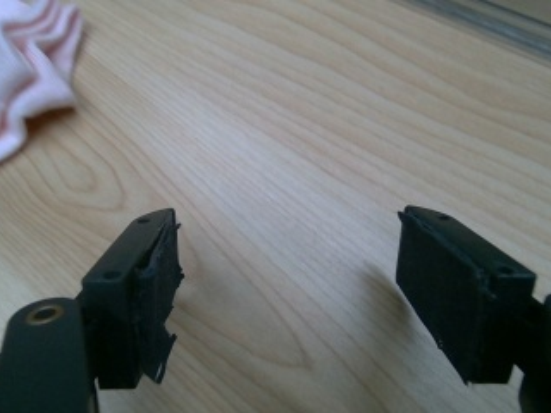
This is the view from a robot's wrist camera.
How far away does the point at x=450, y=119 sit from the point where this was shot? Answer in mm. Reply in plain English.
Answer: About 146 mm from the camera.
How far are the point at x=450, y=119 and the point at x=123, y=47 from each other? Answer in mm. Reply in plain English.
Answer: Roughly 142 mm.
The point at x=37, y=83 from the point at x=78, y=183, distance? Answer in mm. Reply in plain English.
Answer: They're about 41 mm apart.
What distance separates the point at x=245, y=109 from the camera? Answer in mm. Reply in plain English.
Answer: Its depth is about 147 mm.
